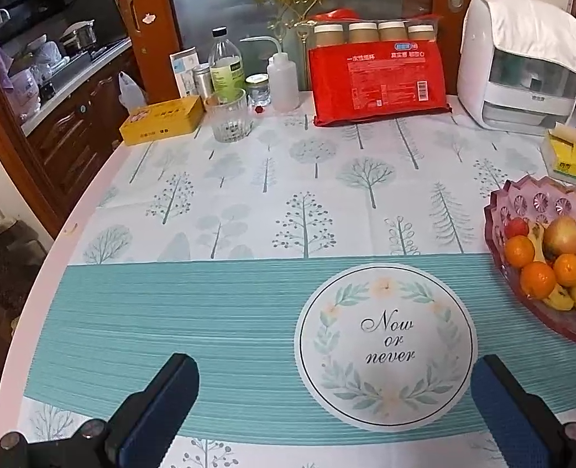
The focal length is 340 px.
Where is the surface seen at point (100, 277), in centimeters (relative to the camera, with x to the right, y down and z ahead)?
(-29.1, 5.9, 46.4)

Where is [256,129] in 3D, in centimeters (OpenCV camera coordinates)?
(-6.7, -21.5, 67.7)

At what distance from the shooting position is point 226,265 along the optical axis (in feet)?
1.463

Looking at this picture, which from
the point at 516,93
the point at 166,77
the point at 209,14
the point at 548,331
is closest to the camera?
the point at 548,331

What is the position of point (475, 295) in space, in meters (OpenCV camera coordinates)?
(0.228, 0.073, 0.365)

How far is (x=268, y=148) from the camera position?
2.039ft

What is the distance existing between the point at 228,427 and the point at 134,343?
165 mm

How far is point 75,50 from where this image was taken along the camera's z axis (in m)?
1.549

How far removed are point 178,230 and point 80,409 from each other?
11.68 inches

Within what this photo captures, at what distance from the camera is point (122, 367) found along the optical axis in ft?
1.184

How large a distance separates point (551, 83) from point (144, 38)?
942 millimetres

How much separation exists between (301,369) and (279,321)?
0.210 ft

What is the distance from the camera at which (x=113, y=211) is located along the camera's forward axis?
565 mm

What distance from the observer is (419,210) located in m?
0.471

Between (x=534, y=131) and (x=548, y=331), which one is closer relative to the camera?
(x=548, y=331)

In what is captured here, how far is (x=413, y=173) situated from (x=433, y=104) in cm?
22.0

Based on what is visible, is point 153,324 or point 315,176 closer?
point 153,324

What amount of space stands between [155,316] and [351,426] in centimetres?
27.2

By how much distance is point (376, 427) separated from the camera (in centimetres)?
28.4

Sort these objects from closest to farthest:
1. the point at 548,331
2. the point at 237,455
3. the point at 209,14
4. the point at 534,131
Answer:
1. the point at 237,455
2. the point at 548,331
3. the point at 534,131
4. the point at 209,14

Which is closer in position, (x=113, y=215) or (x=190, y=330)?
(x=190, y=330)

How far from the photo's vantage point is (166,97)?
0.835m

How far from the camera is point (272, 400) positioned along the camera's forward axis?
1.044 ft
